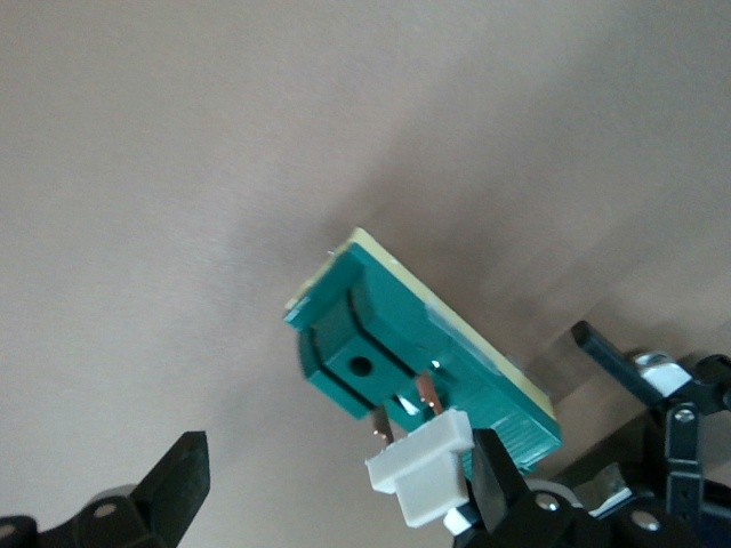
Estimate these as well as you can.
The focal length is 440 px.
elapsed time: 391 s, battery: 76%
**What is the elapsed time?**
391 s

**Distance of the spot at pixel (425, 480) relative to the spot at pixel (348, 529)? Tell me briefly.**
Close to 5.2 inches.

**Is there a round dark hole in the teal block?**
Yes, there is one.

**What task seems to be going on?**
A gripper seems to be handling a white connector-like piece with metal prongs at a teal block.

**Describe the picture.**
Black gripper parts are at the bottom edge, near a white piece with coppery prongs and a teal block with a cream edge, against a plain greyish surface.

